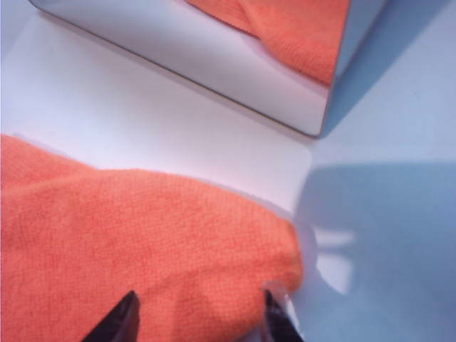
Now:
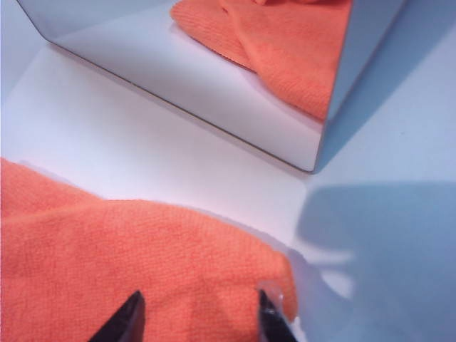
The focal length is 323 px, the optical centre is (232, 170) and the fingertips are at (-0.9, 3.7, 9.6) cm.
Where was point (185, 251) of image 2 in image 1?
[185, 219]
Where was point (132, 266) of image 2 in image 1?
[130, 236]
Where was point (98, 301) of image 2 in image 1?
[97, 272]
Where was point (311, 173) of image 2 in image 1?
[316, 138]
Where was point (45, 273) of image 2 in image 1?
[41, 246]
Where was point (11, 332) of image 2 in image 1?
[9, 304]
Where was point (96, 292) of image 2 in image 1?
[94, 264]
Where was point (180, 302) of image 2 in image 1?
[181, 271]
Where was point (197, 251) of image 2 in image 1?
[197, 220]
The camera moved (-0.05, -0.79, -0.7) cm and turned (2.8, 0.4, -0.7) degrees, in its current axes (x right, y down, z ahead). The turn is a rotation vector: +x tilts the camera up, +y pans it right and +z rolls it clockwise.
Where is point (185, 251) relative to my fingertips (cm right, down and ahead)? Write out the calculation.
Same point in image 1: (185, 219)
Lens distortion: small
Without the rotation = (185, 219) rotated by (-2.8, -0.4, 0.7) degrees = (182, 235)
Shift in y = 235 - 251 = -16 px
Pixels from centre = 235 - 170 = 65 px
Depth = (focal length · move down - pixels from centre · move ahead) / shift = (323 · (-0.79) - 65 · (-0.7)) / (-16) = (-255.17 - (-45.5)) / (-16) = -209.67 / (-16) = 13.1 cm
Right of the camera = (x - centre x) · depth / focal length = (185 - 232) · 13.1 / 323 = -1.9 cm
Down from the camera = (y - centre y) · depth / focal length = (251 - 170) · 13.1 / 323 = 3.3 cm
Offset = (right, down, depth) - fingertips = (-1.9, 3.3, 13.1) - (-0.9, 3.7, 9.6) = (-1.0, -0.4, 3.5) cm
If I closed now, would that point be between the fingertips? no
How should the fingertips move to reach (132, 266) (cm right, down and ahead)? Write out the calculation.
Same point in image 1: (130, 236)
Lens distortion: small
Without the rotation = (130, 236) rotated by (-2.8, -0.4, 0.7) degrees = (125, 252)
Shift in y = 252 - 266 = -14 px
Pixels from centre = 252 - 170 = 82 px
Depth = (focal length · move down - pixels from centre · move ahead) / shift = (323 · (-0.79) - 82 · (-0.7)) / (-14) = (-255.17 - (-57.4)) / (-14) = -197.77 / (-14) = 14.1 cm
Right of the camera = (x - centre x) · depth / focal length = (132 - 232) · 14.1 / 323 = -4.4 cm
Down from the camera = (y - centre y) · depth / focal length = (266 - 170) · 14.1 / 323 = 4.2 cm
Offset = (right, down, depth) - fingertips = (-4.4, 4.2, 14.1) - (-0.9, 3.7, 9.6) = (-3.5, 0.5, 4.5) cm
If I closed now, would that point be between the fingertips? no
